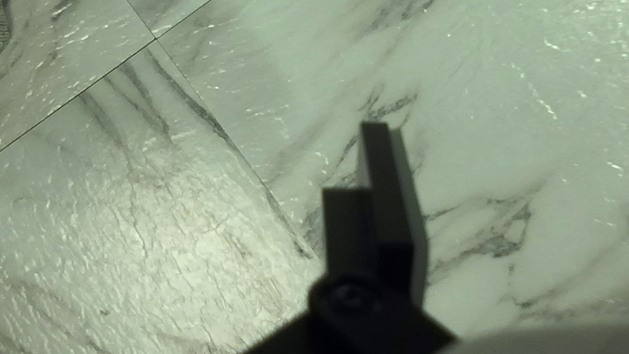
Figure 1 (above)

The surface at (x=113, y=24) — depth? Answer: 348 mm
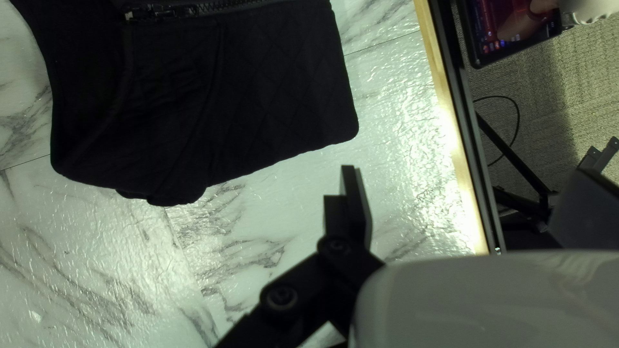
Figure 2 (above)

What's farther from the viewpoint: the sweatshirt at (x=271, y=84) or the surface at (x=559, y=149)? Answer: the surface at (x=559, y=149)
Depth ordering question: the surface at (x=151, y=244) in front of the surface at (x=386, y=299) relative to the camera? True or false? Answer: false
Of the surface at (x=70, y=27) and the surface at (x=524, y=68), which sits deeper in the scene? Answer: the surface at (x=524, y=68)
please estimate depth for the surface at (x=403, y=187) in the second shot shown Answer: 385 mm
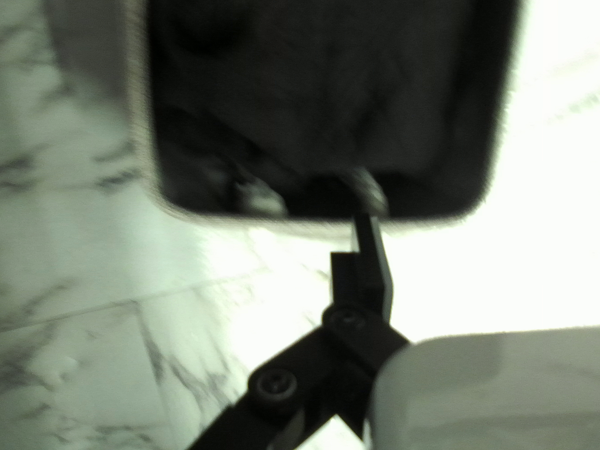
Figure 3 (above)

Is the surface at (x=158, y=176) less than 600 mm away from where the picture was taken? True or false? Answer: true
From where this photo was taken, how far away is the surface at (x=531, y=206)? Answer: 387 mm
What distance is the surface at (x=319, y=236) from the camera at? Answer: 377 mm
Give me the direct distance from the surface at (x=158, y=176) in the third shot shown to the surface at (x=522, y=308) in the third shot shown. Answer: 334 mm
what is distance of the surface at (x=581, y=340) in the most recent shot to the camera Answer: 73 mm
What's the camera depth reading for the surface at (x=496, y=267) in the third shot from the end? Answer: 390 mm
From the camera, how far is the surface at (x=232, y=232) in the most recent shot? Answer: 371 mm
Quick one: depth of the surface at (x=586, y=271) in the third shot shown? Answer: 400 mm
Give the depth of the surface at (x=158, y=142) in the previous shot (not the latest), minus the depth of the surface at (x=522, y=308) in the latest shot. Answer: -81 mm
